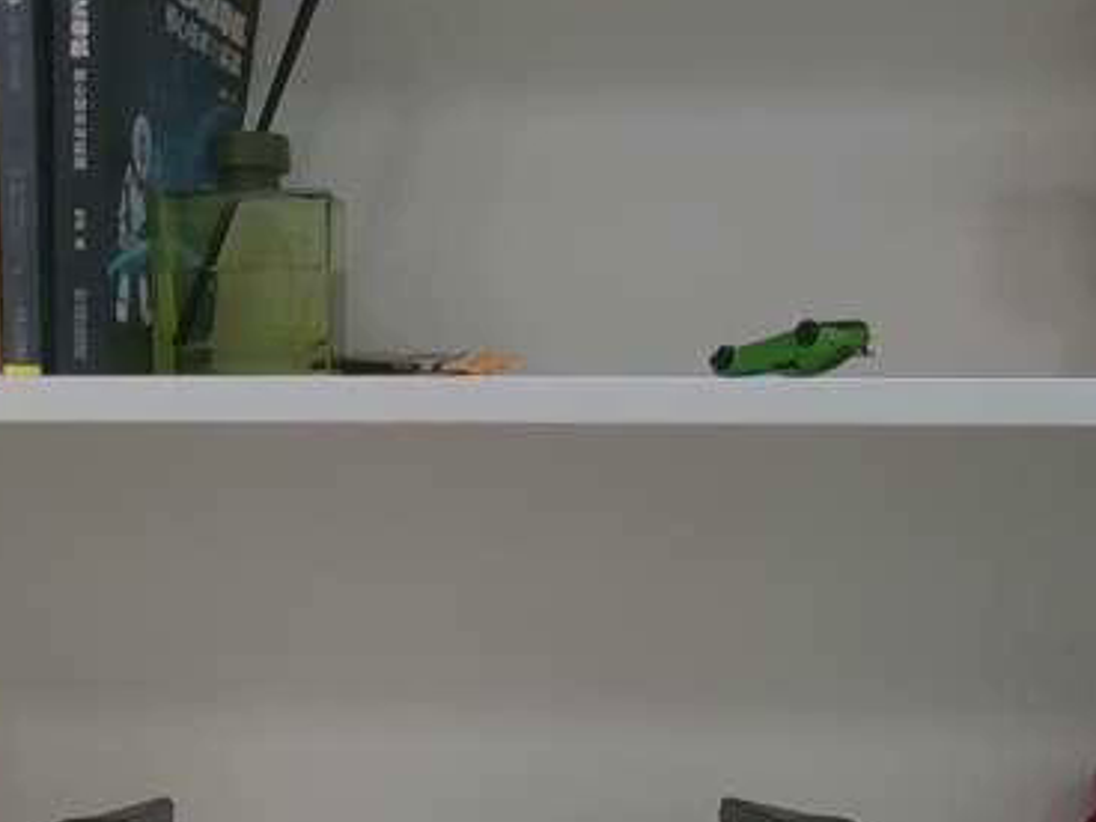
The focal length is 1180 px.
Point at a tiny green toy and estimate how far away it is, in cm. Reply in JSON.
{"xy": [811, 349], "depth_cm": 58.0}
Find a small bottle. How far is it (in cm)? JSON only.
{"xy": [248, 251], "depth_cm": 57.4}
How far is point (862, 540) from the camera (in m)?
0.706
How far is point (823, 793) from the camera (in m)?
0.727
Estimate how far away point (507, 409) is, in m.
0.460
